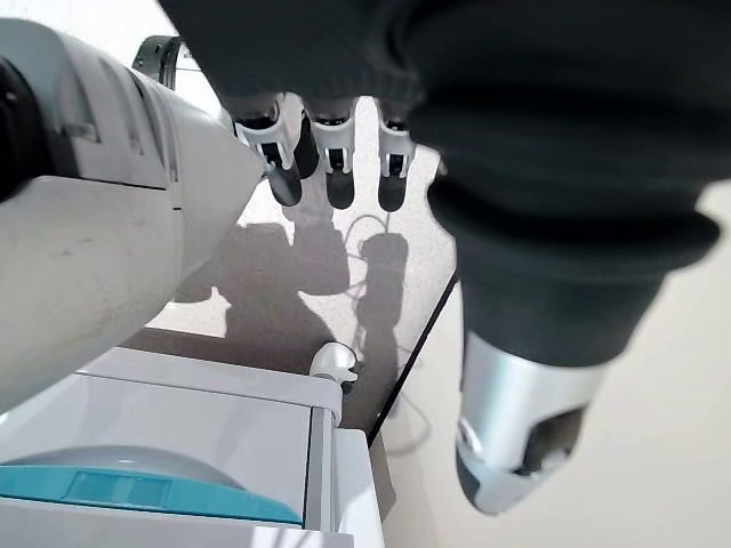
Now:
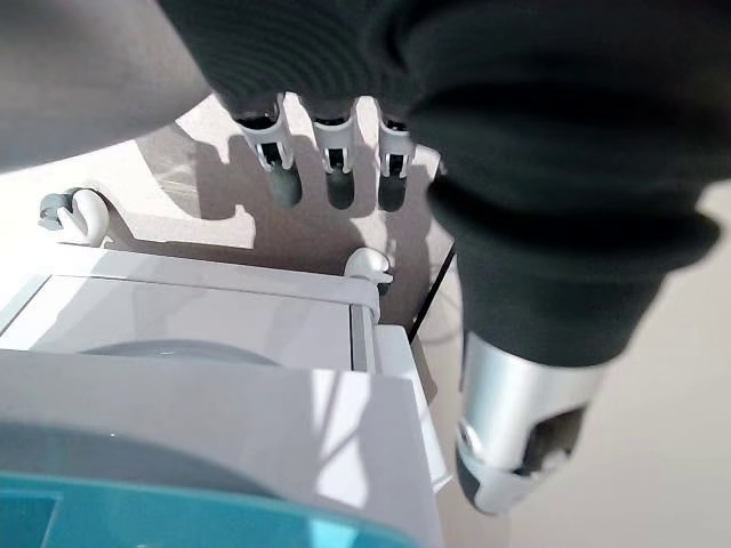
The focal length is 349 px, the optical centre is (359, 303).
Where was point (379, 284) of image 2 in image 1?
[343, 383]
